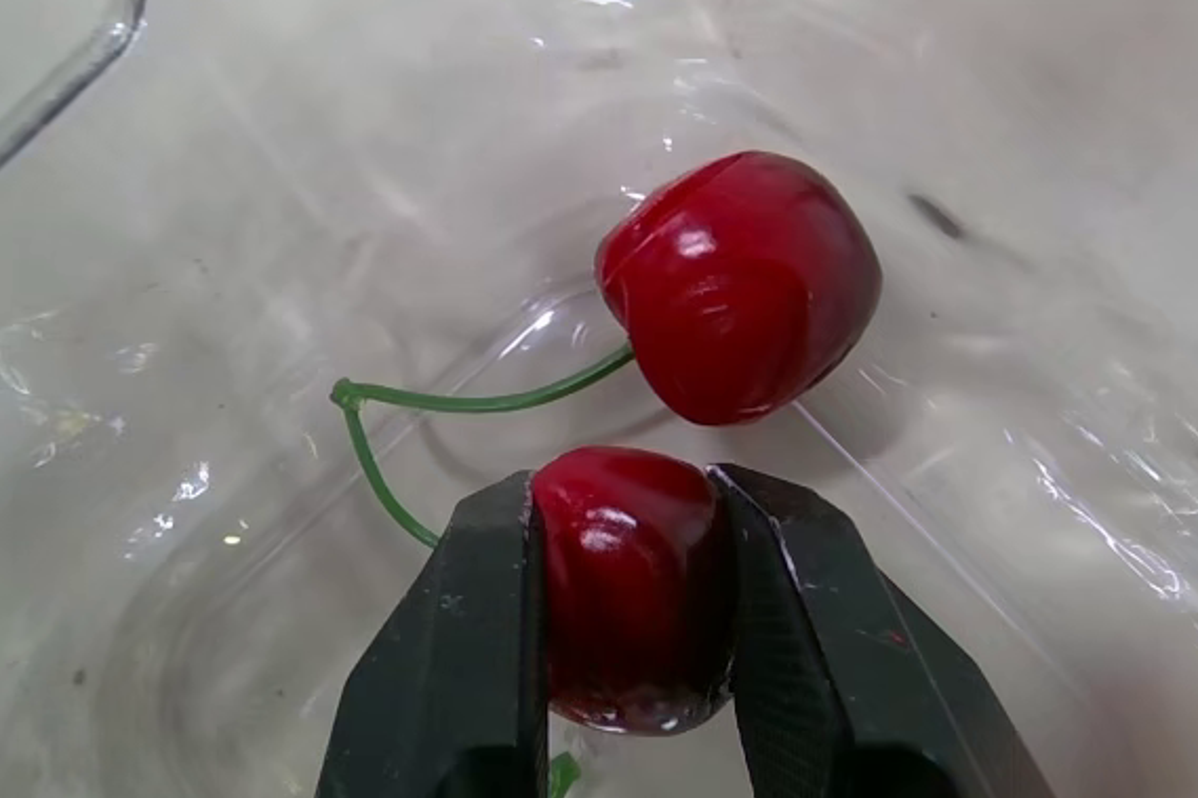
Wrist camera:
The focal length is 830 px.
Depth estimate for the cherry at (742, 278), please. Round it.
0.09 meters
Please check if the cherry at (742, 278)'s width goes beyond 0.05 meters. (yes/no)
no
